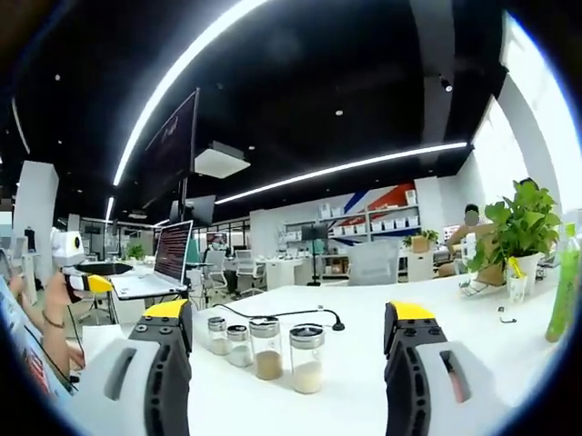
which one is more distant the spot at pixel [280, 167] or the spot at pixel [345, 113] The spot at pixel [280, 167].
which one is more distant the spot at pixel [332, 367] or the spot at pixel [287, 276] The spot at pixel [287, 276].
which one is more distant the spot at pixel [427, 90] or the spot at pixel [157, 145] The spot at pixel [427, 90].
Estimate how far from the lens the spot at pixel [371, 81] is. 1.78 metres.
How far apart are the spot at pixel [287, 276] and the spot at pixel [371, 81] in real space, point to point? 3.47 metres.
How far do you reckon the spot at pixel [157, 145] is from the spot at pixel [280, 167]? 3.49 metres.
Please give distance of the spot at pixel [332, 367] from the spot at pixel [427, 90]. 3.05 metres.
